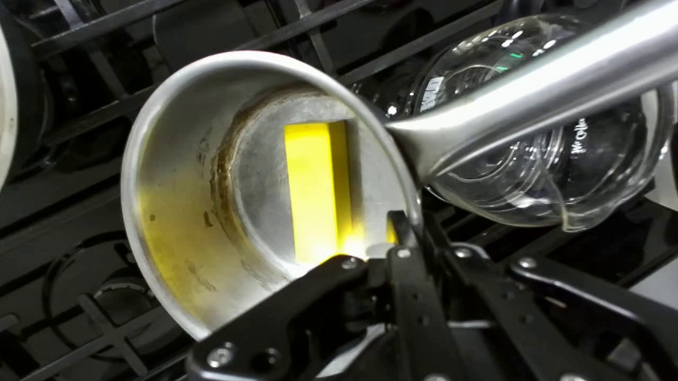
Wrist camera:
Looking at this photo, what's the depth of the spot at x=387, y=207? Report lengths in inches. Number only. 8.5
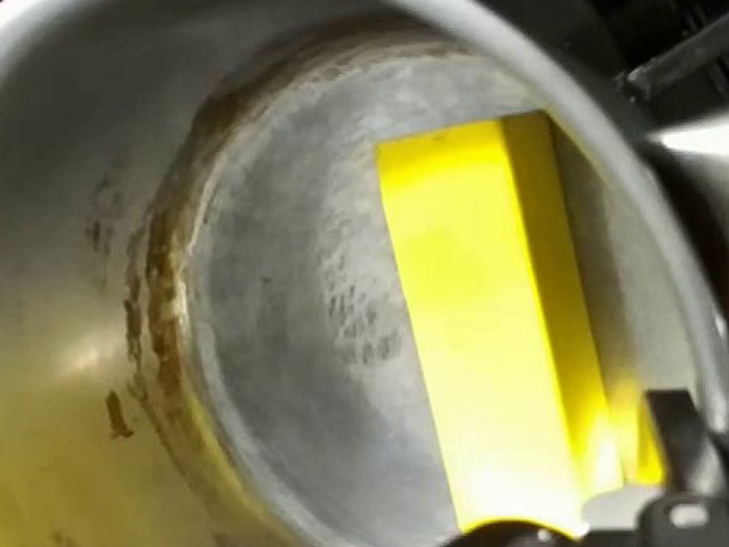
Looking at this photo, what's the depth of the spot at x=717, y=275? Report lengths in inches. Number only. 6.8
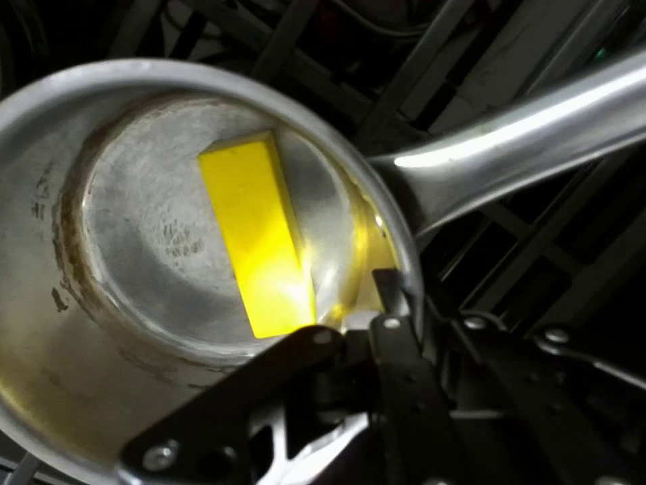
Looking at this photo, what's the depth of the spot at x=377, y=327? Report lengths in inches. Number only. 5.0
